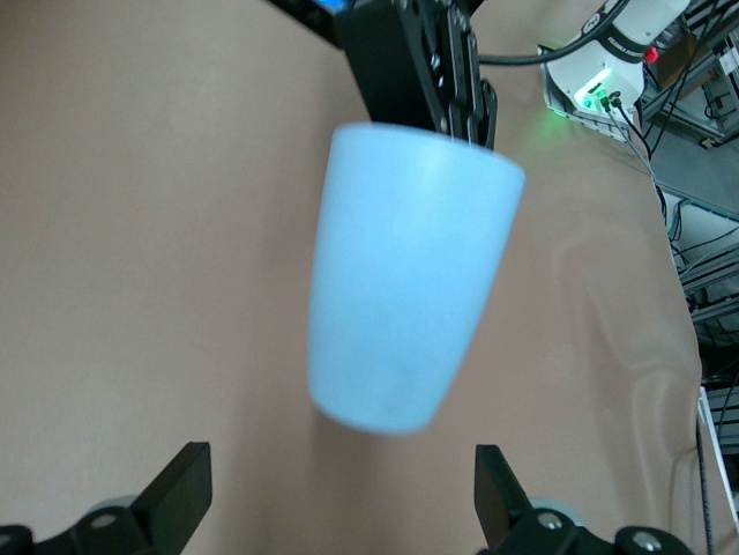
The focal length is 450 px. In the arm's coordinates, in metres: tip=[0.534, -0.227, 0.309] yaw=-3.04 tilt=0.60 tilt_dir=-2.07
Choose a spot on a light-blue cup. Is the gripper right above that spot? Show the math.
Light-blue cup: pixel (419, 205)
Going straight down, the gripper lands at: (250, 464)
Gap right in the image ≈ 0.008 m
Gap up in the image ≈ 0.076 m
Image right, in the arm's axes = (cos(yaw), sin(yaw)) = (cos(-3.04), sin(-3.04)) = (-0.995, -0.101)
Image up, in the arm's axes = (-sin(yaw), cos(yaw)) = (0.101, -0.995)
Move = gap right × image right + gap up × image up = 0.008 × (-0.995, -0.101) + 0.076 × (0.101, -0.995) = (0.000, -0.076) m
New position = tip + move = (0.534, -0.227) + (0.000, -0.076) = (0.534, -0.303) m
Distance to move = √(0.000² + (-0.076)²) = 0.076 m
Lined up (within 0.02 m)? 0.076 ≥ 0.02, so no
